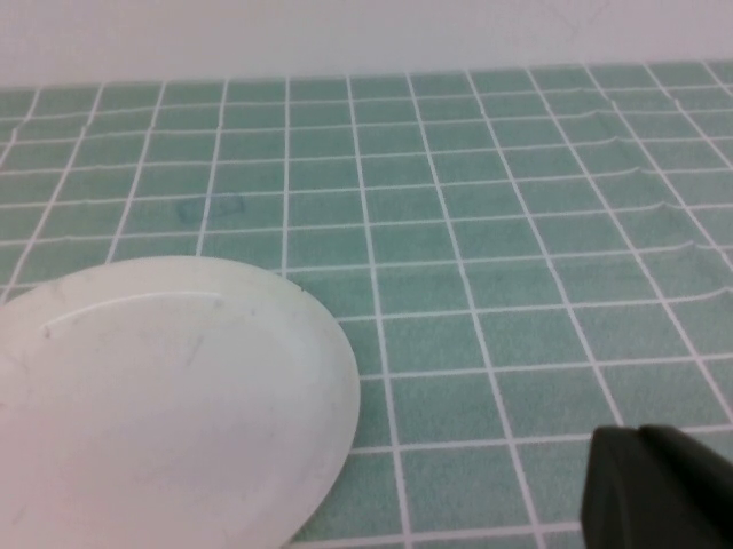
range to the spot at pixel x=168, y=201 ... 0.42 meters
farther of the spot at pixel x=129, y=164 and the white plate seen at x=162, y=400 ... The spot at pixel x=129, y=164
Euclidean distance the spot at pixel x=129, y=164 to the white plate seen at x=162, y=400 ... 0.20 meters
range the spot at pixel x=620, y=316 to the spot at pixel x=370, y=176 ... 0.18 meters
